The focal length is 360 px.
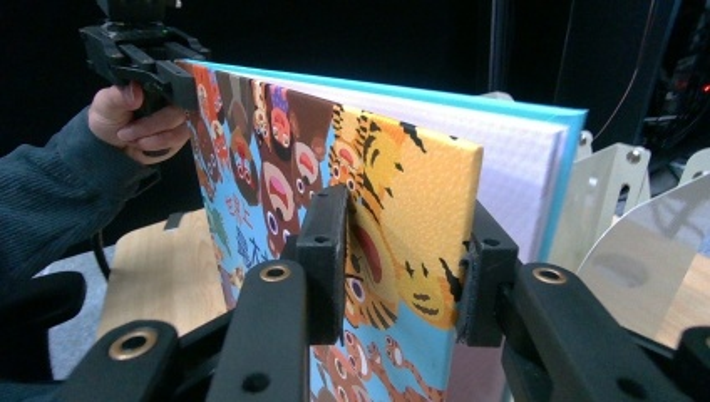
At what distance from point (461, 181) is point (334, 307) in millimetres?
37

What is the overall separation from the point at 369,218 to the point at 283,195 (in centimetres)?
7.4

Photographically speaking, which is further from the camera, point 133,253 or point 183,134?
point 133,253

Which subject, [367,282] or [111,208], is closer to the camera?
[367,282]

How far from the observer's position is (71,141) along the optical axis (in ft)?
1.08

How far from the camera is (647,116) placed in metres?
1.38

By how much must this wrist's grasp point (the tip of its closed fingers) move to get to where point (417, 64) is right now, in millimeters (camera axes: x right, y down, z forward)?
(233, -527, 1254)

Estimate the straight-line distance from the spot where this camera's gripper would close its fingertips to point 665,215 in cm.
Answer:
18.6

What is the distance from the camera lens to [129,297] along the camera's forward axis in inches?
17.03

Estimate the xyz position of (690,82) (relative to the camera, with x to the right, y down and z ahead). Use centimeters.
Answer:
(133.3, -47.1, 142.9)

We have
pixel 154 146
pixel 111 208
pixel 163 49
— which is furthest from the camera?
pixel 111 208

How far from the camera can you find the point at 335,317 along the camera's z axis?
78 mm

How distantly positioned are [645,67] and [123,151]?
5.053 feet

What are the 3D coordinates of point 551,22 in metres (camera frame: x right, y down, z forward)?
(0.730, -0.661, 1.328)

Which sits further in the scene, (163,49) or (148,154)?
(148,154)

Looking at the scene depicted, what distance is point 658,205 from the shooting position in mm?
190

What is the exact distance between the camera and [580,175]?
272 millimetres

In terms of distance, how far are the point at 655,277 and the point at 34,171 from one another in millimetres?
508

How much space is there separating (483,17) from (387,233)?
1551 millimetres

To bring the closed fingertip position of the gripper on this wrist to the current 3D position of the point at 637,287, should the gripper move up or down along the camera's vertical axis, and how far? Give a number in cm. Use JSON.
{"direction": "down", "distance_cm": 4.7}

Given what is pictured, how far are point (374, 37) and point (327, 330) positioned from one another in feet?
4.31

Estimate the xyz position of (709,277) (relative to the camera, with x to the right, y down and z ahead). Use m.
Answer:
(0.346, 0.073, 0.352)

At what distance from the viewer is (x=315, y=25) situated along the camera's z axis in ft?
3.78

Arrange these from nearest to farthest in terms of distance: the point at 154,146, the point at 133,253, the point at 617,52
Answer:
the point at 154,146 < the point at 133,253 < the point at 617,52

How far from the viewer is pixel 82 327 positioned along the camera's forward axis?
48.48 inches

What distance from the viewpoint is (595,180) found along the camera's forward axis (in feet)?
0.93

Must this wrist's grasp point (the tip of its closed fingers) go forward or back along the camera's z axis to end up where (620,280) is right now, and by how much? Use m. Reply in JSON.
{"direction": "forward", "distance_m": 0.103}
